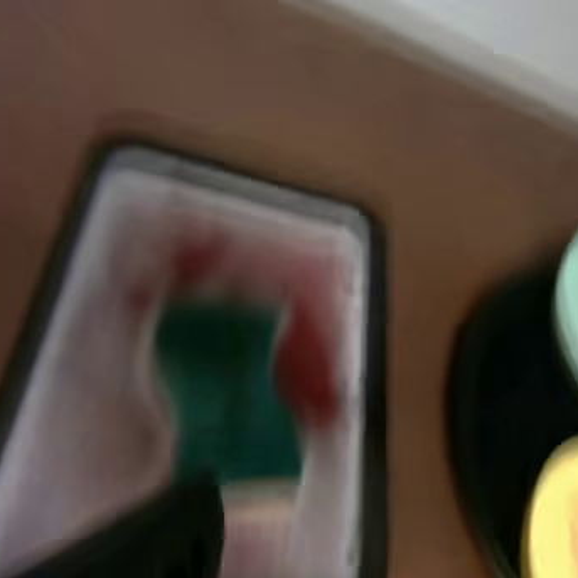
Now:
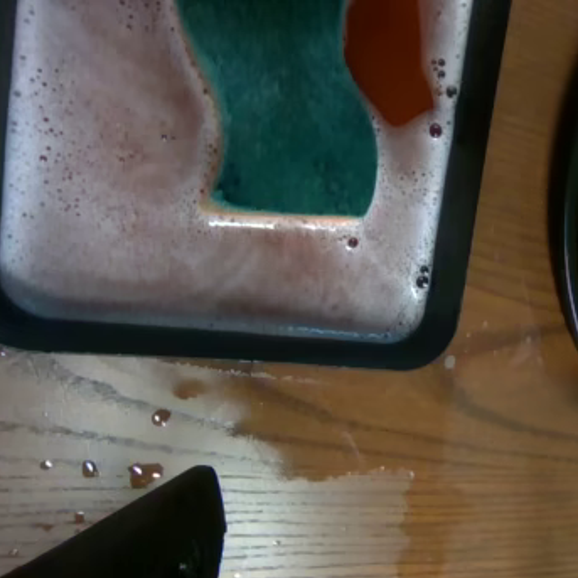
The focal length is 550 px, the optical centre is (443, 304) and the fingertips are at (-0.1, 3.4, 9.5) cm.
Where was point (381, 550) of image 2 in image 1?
out of view
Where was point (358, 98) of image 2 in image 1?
[284, 411]
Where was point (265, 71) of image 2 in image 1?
[212, 398]
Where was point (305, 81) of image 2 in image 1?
[244, 402]
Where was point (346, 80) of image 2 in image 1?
[274, 401]
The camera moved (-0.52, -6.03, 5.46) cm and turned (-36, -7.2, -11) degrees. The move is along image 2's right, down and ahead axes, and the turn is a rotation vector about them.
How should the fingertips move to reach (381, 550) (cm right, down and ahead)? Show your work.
Same point in image 1: out of view, so can't triangulate
Depth ≈ 30.6 cm
Right of the camera = (x − centre x) × depth ÷ focal length = (381 − 443) × 30.6 ÷ 550 = -3.4 cm
Down from the camera = (y − centre y) × depth ÷ focal length = (550 − 304) × 30.6 ÷ 550 = 13.7 cm
From the fingertips = (right, down, depth) − fingertips = (-3.4, 13.7, 30.6) − (-0.1, 3.4, 9.5) = (-3.3, 10.3, 21.1) cm
Would closing now pinch that exact spot? no
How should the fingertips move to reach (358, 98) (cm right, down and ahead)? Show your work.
Same point in image 1: (284, 411)
Lens distortion: small
With the camera's turn undone = (284, 411) rotated by (36, 7.2, 11) degrees = (364, 22)
Disparity in y = 22 − 98 = -76 px
Pixels from centre = 22 − 304 = -282 px
Depth = (focal length × move down − pixels from centre × move ahead) ÷ disparity = (550 × (-6.03) − (-282) × 5.46) ÷ (-76) = (-3316.5 − (-1539.72)) ÷ (-76) = -1776.78 ÷ (-76) = 23.4 cm
Right of the camera = (x − centre x) × depth ÷ focal length = (358 − 443) × 23.4 ÷ 550 = -3.6 cm
Down from the camera = (y − centre y) × depth ÷ focal length = (98 − 304) × 23.4 ÷ 550 = -8.8 cm
From the fingertips = (right, down, depth) − fingertips = (-3.6, -8.8, 23.4) − (-0.1, 3.4, 9.5) = (-3.5, -12.2, 13.9) cm
Would closing now pinch that exact spot? no
